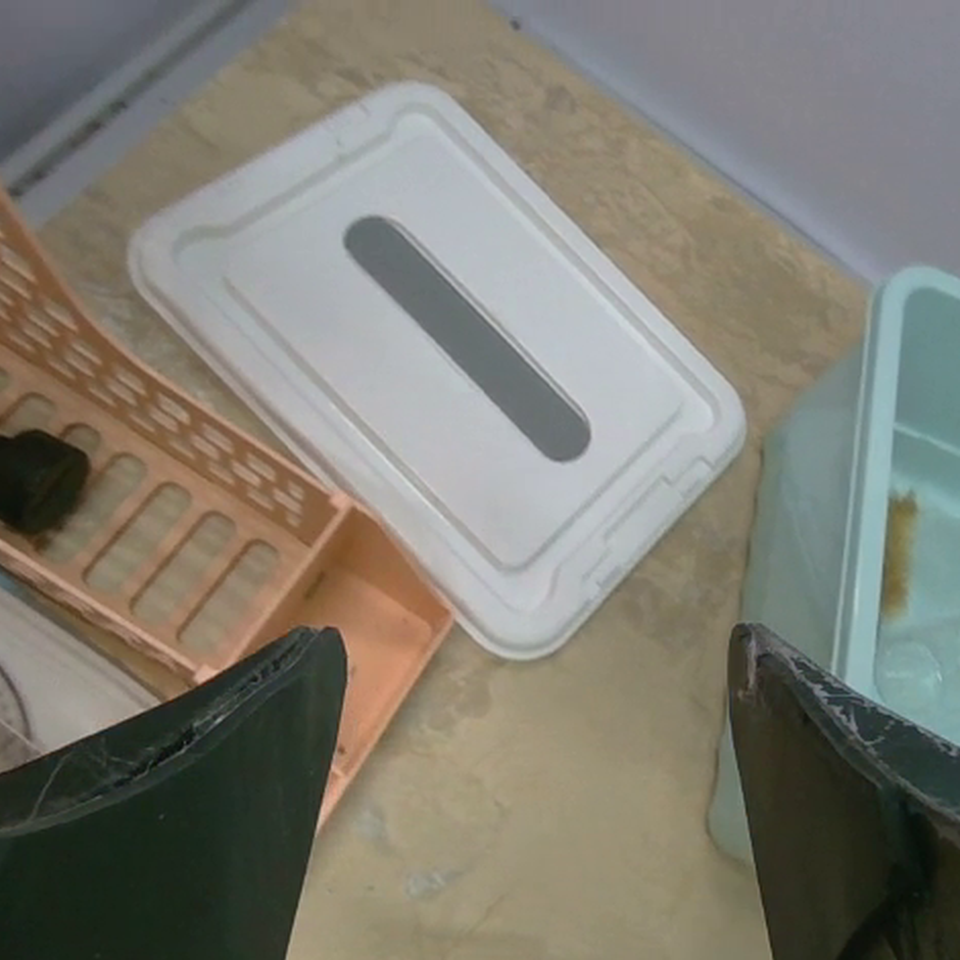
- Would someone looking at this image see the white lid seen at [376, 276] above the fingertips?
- Yes.
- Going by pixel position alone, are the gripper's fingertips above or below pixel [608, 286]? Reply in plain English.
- The gripper's fingertips appear below pixel [608, 286] in the camera image.
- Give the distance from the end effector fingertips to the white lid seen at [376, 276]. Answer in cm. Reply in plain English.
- Approximately 35.3cm.
